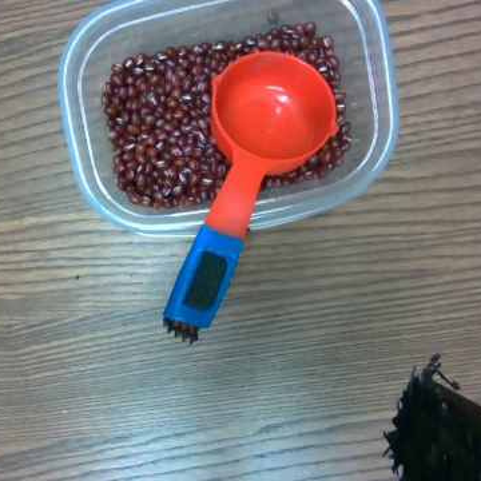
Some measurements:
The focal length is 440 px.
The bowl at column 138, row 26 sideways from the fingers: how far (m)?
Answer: 0.029 meters to the left.
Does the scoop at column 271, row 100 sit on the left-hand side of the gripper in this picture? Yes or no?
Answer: No.
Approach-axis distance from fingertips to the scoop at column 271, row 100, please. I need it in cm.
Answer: Approx. 18.0 centimeters.
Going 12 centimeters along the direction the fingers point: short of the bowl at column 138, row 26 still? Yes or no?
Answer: Yes.
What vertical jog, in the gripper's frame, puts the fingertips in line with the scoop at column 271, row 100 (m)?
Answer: 0.040 meters up.
